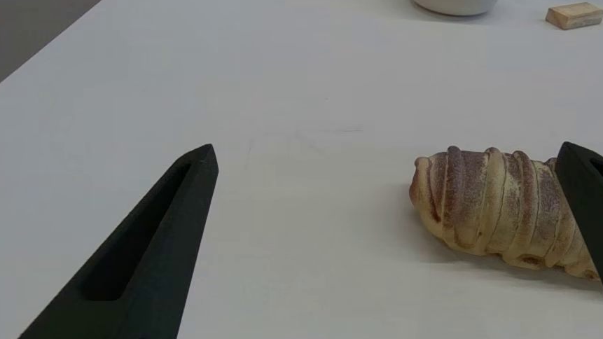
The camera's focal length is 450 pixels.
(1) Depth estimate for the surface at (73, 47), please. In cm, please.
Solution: approximately 43.0 centimetres
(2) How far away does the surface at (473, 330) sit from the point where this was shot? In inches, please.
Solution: approximately 8.1 inches
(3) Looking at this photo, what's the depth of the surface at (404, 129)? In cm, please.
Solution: approximately 33.0 centimetres
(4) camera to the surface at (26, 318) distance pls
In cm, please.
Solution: approximately 22.3 centimetres
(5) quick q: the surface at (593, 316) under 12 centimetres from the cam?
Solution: no
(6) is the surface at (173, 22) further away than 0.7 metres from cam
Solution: no
